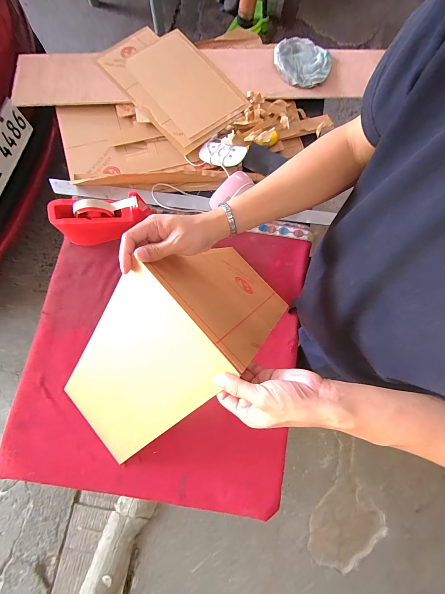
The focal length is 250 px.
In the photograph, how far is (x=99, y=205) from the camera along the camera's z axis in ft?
1.80

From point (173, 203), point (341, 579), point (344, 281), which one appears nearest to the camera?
point (344, 281)

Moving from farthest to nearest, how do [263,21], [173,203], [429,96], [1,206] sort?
[263,21] > [1,206] > [173,203] > [429,96]

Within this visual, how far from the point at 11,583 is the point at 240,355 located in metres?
1.67

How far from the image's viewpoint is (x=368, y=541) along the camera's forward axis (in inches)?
45.94

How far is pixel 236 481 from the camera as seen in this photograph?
54.1 cm

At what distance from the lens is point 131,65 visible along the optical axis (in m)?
0.73

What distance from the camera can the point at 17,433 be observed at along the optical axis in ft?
1.79

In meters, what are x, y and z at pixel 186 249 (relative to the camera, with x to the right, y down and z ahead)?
(-0.048, -0.064, 0.343)

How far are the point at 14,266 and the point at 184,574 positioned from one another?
1.65 m

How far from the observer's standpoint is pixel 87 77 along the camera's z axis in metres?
0.70

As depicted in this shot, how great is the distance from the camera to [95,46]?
1792 mm

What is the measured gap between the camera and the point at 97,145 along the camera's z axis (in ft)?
2.31

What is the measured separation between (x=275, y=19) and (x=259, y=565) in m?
3.23

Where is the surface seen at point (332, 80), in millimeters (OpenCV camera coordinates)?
(312, -612, 722)

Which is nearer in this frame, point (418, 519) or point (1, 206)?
point (1, 206)

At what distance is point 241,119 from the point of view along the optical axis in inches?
26.74

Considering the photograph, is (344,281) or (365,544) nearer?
(344,281)

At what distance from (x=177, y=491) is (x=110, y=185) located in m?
0.72

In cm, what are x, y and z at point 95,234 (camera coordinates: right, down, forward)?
(-29.6, -14.6, 59.2)

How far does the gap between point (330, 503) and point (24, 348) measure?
5.367 ft

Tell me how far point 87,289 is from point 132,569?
1318 millimetres

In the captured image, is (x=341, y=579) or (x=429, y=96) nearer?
(x=429, y=96)
